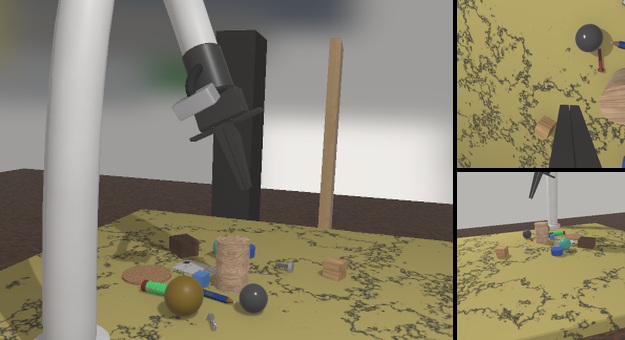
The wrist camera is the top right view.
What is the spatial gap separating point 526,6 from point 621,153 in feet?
1.095

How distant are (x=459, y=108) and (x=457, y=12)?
28.8cm

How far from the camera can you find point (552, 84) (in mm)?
356

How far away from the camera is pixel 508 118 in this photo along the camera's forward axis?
464 mm

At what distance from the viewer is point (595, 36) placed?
0.243 metres

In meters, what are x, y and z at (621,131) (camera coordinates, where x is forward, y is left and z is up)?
(0.311, -0.151, -0.089)

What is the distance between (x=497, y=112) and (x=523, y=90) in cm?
12.3

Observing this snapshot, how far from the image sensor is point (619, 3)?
0.807 feet

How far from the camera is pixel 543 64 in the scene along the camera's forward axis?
13.73 inches

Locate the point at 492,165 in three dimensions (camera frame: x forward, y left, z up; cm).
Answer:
(58.8, 16.1, -26.9)

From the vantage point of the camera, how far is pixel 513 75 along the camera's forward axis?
0.402 meters

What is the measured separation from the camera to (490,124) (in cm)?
51.3

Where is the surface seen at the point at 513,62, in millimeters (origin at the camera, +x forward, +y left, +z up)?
(388, 61, 47)

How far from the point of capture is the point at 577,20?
286 mm

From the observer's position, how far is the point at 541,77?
362mm
